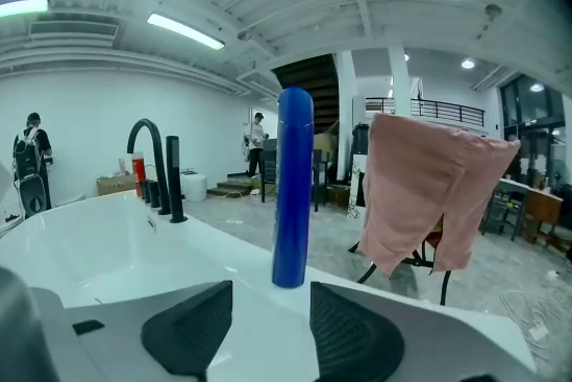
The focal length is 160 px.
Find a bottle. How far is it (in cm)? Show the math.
Position in the image: (292, 189)
Edges: (277, 187), (310, 188)
Apparent size = sqrt((310 - 277)^2 + (188 - 187)^2) = 33 px
True size ≈ 2.8 cm
Distance from the camera = focal length * true size / apparent size = 160 * 2.8 / 33 = 13.6 cm
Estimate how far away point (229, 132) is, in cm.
398.6
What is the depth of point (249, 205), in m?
2.669
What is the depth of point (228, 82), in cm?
303.1
